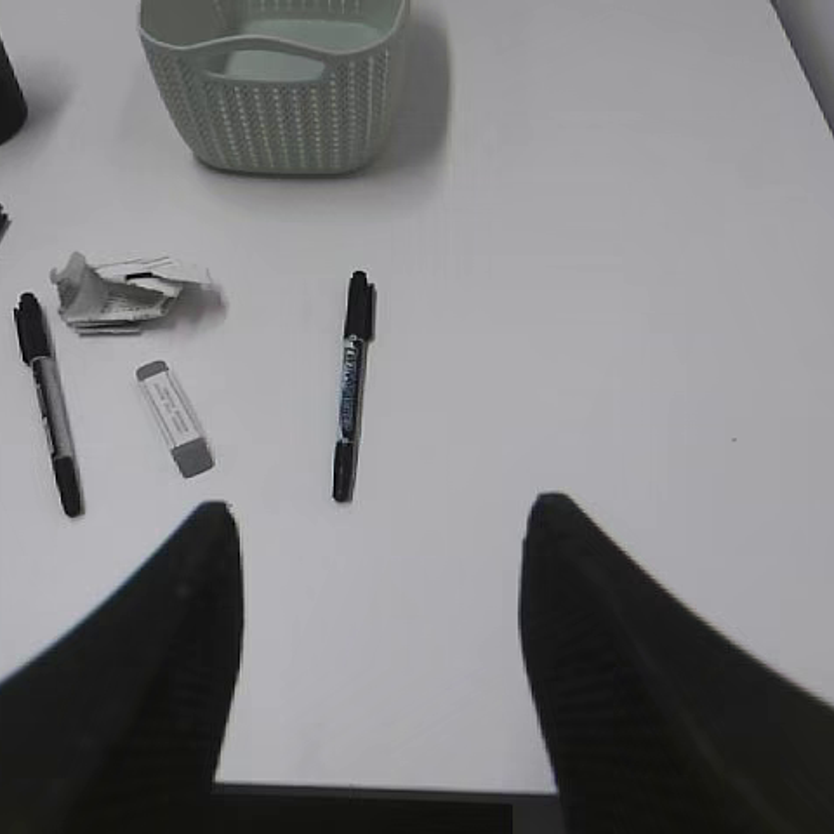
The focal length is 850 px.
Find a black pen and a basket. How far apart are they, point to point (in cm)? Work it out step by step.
Black pen: pixel (362, 294), depth ≈ 44.7 cm
Basket: pixel (273, 86), depth ≈ 45.5 cm
Offset across the image ≈ 12.1 cm
Depth offset = 45.5 - 44.7 = 0.8 cm
Distance = √(offset across the image² + depth offset²) = √(12.1² + 0.8²) = 12.1 cm
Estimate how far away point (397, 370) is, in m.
0.426
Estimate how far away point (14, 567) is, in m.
0.362
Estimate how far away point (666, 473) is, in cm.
38.9
